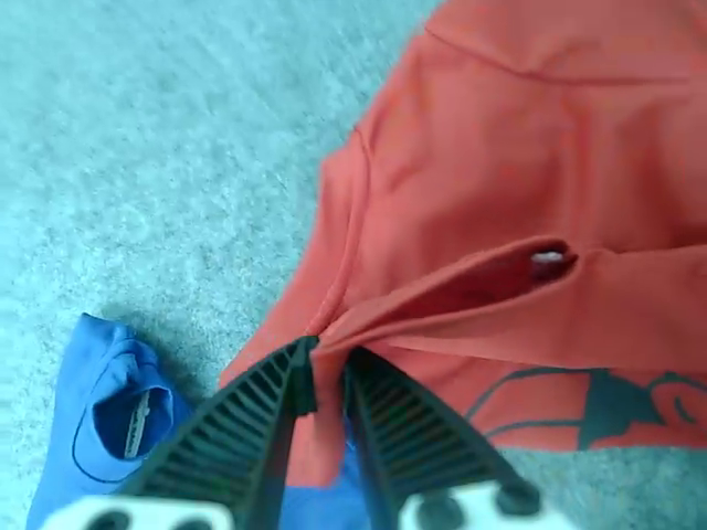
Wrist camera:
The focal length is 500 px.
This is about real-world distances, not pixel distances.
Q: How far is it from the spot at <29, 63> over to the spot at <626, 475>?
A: About 385 millimetres apart.
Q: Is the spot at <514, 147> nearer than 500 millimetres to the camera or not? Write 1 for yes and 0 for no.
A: 1
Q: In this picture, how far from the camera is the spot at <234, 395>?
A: About 106 millimetres from the camera.
